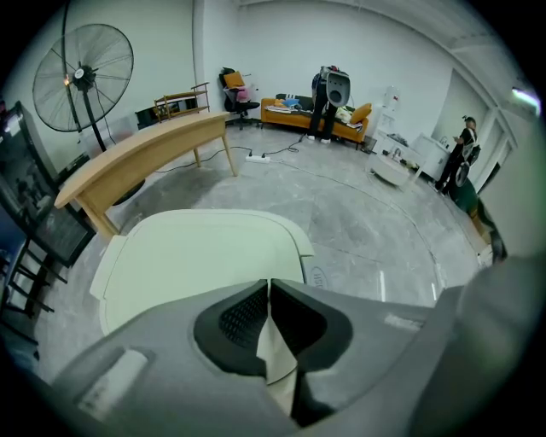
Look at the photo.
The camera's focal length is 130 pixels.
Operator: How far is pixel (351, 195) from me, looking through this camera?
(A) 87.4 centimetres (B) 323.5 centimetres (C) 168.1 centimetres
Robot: A
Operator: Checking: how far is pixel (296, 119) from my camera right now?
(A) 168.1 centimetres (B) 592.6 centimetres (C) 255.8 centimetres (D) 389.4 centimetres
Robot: A
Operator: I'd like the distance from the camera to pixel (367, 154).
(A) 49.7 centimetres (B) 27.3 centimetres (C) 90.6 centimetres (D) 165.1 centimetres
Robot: D
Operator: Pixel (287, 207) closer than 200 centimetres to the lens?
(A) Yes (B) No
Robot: A
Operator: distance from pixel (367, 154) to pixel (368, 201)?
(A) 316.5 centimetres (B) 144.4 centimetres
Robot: B
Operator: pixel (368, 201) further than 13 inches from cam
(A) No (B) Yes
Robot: B
